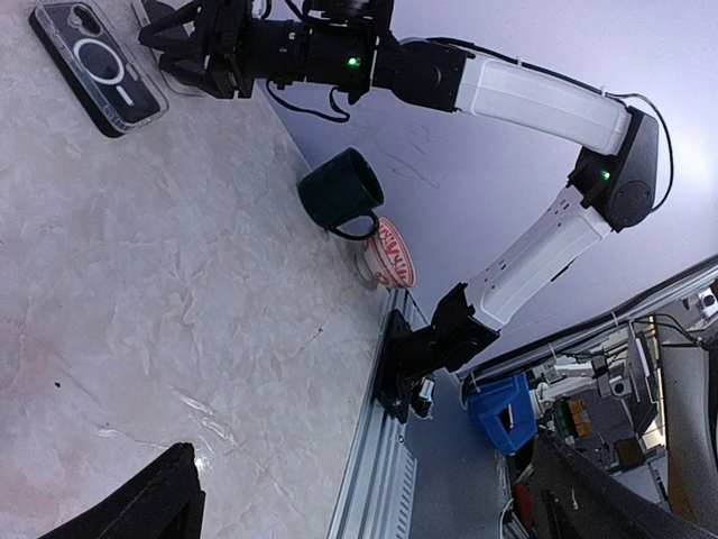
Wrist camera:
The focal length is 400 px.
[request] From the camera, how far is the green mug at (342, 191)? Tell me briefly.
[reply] Roughly 498mm.
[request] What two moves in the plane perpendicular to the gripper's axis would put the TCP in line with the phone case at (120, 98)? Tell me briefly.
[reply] Shift 195mm left and 98mm up.
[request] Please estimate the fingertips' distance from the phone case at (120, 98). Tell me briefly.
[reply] Distance is 321mm.
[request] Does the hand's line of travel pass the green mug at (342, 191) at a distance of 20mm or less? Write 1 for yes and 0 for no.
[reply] 0
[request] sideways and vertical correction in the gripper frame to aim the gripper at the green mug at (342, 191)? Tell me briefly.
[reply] It's 21mm left and 42mm down.
